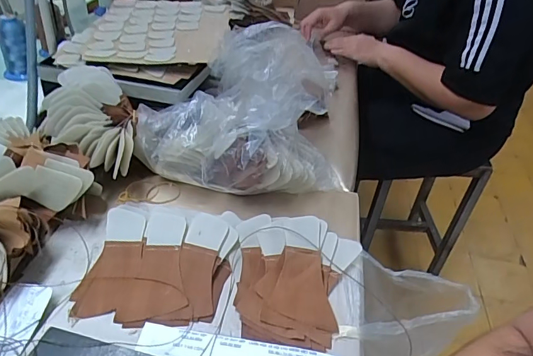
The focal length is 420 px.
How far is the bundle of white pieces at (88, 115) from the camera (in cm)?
60.4
